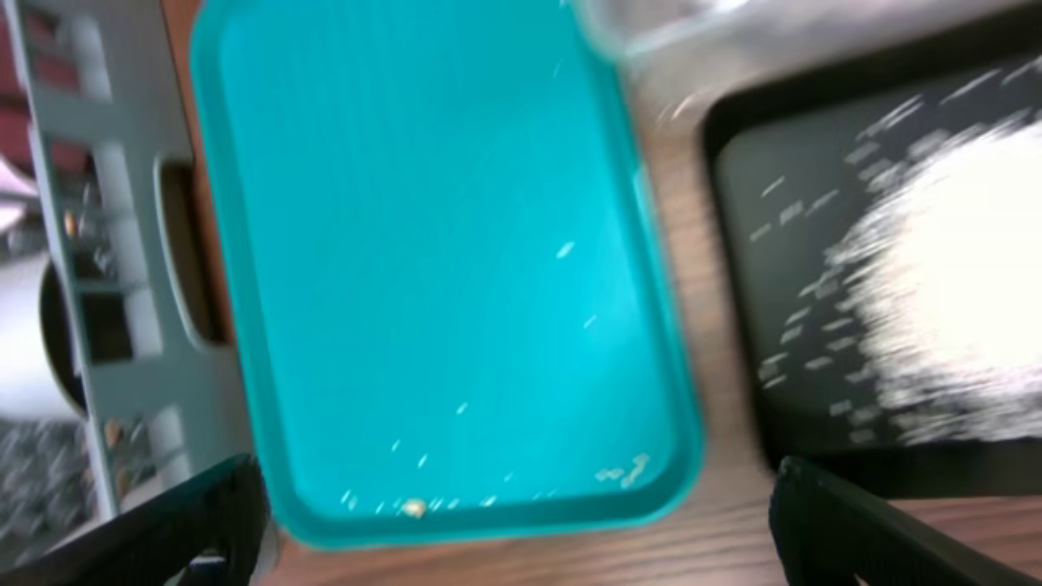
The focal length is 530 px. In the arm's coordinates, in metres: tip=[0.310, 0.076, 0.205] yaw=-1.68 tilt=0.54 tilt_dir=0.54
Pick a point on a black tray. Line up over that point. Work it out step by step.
Black tray: at (783, 129)
Going straight down, the gripper lands at: (648, 354)
Gap right in the picture ≈ 0.066 m
Gap up in the picture ≈ 0.117 m
Picture right, in the arm's axes = (cos(yaw), sin(yaw)) = (cos(-1.68), sin(-1.68)) = (-0.109, -0.994)
Picture up, in the arm's axes = (-sin(yaw), cos(yaw)) = (0.994, -0.109)
Move = gap right * picture right + gap up * picture up = 0.066 * (-0.109, -0.994) + 0.117 * (0.994, -0.109) = (0.109, -0.078) m
Goal = tip + move = (0.310, 0.076) + (0.109, -0.078) = (0.419, -0.002) m
Length of the move = sqrt(0.109^2 + (-0.078)^2) = 0.134 m
Already lined up (within 0.02 m)? 0.134 >= 0.02, so no
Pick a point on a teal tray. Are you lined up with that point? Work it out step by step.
Teal tray: at (468, 380)
Going straight down, the gripper lands at: (648, 354)
Gap right in the picture ≈ -0.110 m
Gap up in the picture ≈ -0.022 m
Picture right, in the arm's axes = (cos(yaw), sin(yaw)) = (cos(-1.68), sin(-1.68)) = (-0.109, -0.994)
Picture up, in the arm's axes = (-sin(yaw), cos(yaw)) = (0.994, -0.109)
Move = gap right * picture right + gap up * picture up = -0.110 * (-0.109, -0.994) + (-0.022) * (0.994, -0.109) = (-0.010, 0.112) m
Goal = tip + move = (0.310, 0.076) + (-0.010, 0.112) = (0.300, 0.188) m
Length of the move = sqrt((-0.010)^2 + 0.112^2) = 0.112 m
Lined up (within 0.02 m)? 0.112 >= 0.02, so no
